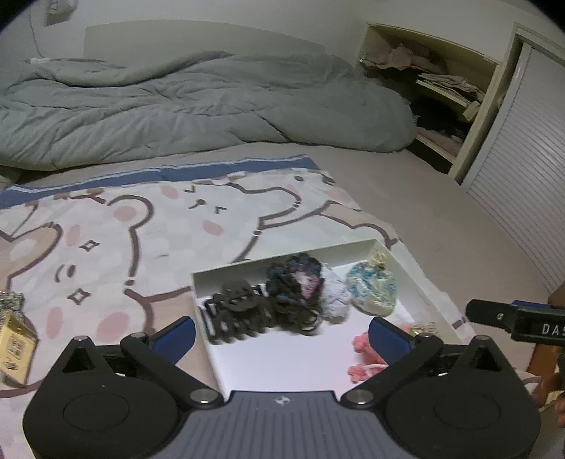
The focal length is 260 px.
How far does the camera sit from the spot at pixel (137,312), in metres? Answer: It's roughly 0.30 metres from the lens.
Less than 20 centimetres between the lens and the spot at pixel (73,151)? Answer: no
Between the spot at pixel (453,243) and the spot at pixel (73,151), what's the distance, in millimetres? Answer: It's about 1029 millimetres.
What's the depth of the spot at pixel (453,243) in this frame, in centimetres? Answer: 61 centimetres, roughly.
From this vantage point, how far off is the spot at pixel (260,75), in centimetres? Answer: It's roughly 83 centimetres from the lens.
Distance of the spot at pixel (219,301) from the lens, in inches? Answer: Looks like 12 inches.
